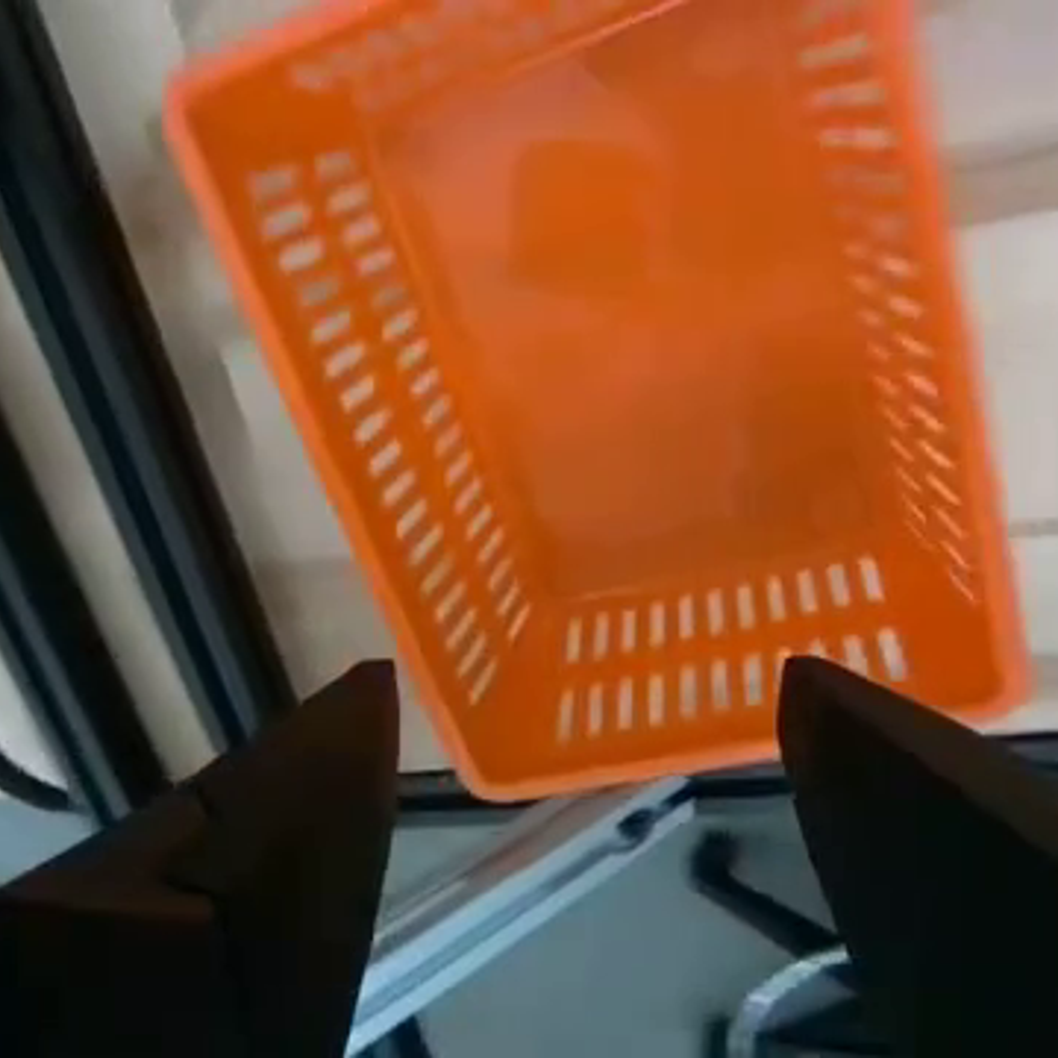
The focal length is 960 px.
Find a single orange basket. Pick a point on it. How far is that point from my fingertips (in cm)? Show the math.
Where the fingertips would meet: at (587, 705), depth ≈ 11.0 cm
Single orange basket: at (609, 386), depth ≈ 23.1 cm
Ahead = object depth - fingertip depth = 23.1 - 11.0 = 12.1 cm
Right of the fingertips ≈ 1.7 cm
Down from the fingertips ≈ -5.6 cm
Straight-line distance = √(ahead² + right² + down²) = √(12.1² + 1.7² + (-5.6)²) = 13.4 cm
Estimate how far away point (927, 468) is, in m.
0.192
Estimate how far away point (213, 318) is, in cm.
24.7
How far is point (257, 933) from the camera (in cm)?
6.3
